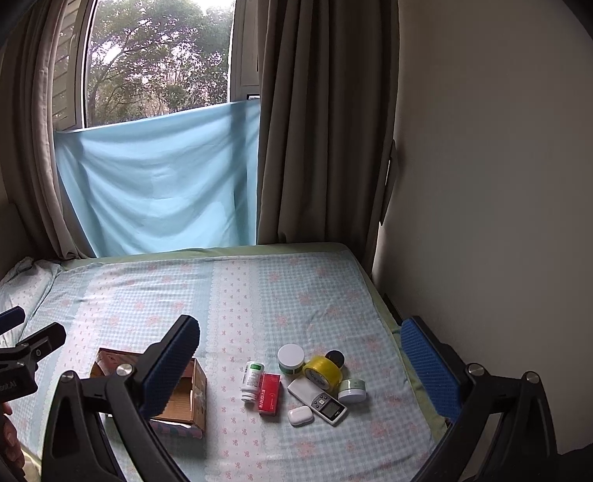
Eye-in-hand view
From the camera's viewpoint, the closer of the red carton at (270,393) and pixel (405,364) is the red carton at (270,393).
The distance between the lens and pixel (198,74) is 82.9 centimeters.
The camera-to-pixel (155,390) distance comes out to 6.4 centimeters.
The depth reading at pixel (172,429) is 35.0 centimeters.
